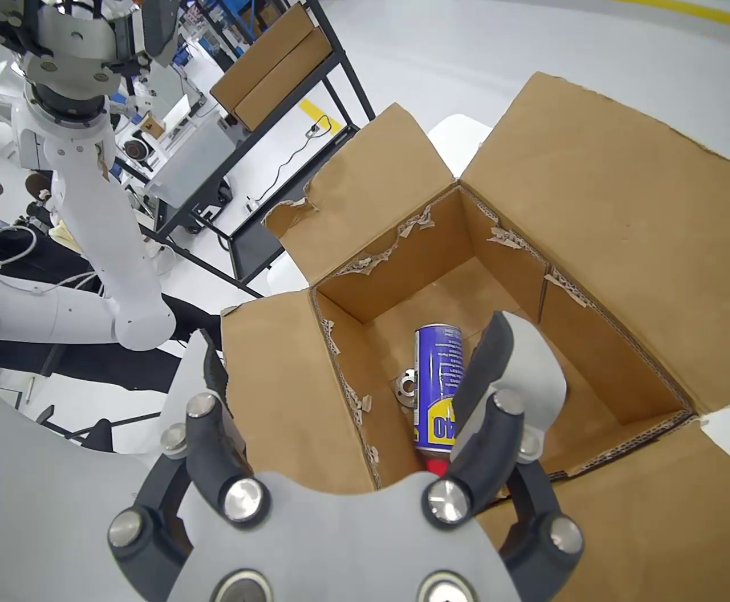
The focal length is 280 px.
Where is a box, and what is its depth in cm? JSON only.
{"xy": [312, 49], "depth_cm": 65.4}
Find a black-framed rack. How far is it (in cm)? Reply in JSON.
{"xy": [254, 247], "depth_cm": 110.0}
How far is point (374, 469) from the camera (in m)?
0.252
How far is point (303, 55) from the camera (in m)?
0.656
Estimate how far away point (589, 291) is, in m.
0.221
